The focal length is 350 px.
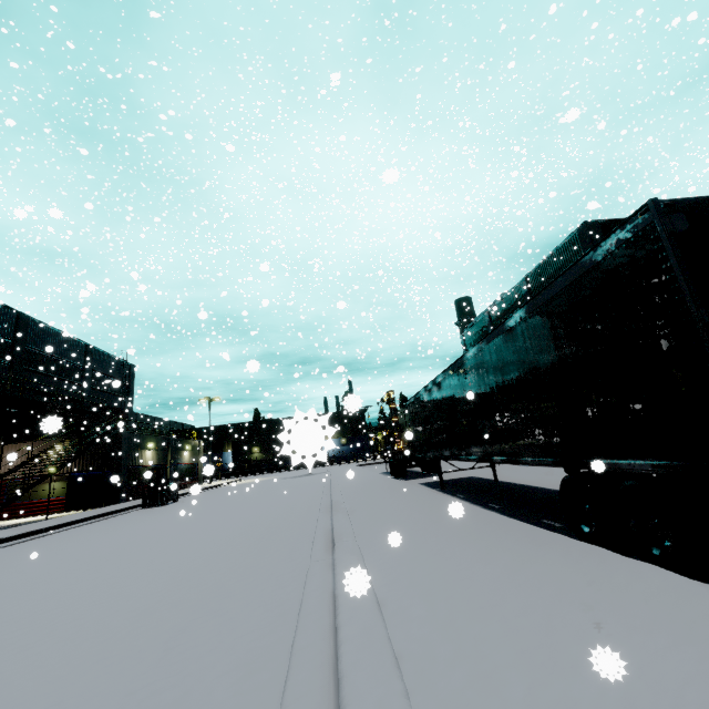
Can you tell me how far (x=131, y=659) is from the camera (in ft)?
10.7

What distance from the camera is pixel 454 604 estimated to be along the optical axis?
2.94 m

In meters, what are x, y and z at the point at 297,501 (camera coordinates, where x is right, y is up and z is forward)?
(-2.33, -6.00, 14.49)

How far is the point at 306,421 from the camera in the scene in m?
1.04

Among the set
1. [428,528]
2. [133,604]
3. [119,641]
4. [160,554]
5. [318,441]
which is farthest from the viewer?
[160,554]

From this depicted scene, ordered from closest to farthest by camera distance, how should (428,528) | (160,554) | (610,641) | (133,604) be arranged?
(610,641), (133,604), (428,528), (160,554)

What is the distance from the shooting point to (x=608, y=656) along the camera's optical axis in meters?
1.53

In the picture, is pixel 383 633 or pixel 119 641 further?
pixel 119 641

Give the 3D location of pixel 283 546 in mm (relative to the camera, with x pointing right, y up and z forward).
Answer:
(-1398, -3761, 6938)

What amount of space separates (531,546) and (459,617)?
6.37 ft

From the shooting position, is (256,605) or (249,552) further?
(249,552)

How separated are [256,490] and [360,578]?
25.0 meters

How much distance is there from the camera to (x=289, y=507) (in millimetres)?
12688

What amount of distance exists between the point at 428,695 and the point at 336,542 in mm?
3793

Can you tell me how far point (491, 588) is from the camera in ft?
10.3

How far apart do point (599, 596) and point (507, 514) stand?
601 centimetres

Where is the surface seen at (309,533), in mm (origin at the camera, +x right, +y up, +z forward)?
(-994, -3965, 7855)

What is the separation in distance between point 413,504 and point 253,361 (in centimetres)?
600

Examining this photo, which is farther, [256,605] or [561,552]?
[256,605]

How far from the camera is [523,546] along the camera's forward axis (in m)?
4.19

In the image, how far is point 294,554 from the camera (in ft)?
20.4

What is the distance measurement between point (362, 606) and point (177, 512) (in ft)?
53.1

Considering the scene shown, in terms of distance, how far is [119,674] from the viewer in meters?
3.04
